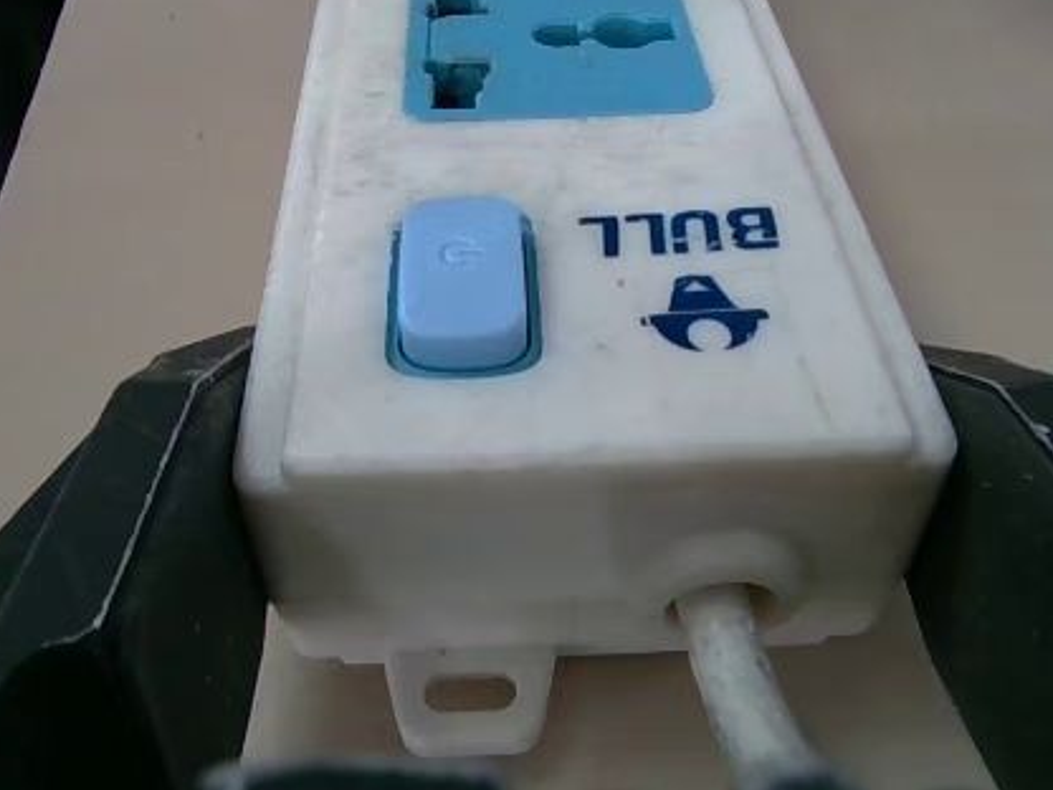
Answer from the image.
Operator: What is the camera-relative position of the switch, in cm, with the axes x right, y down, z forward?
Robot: -0.2, 0.1, 8.1
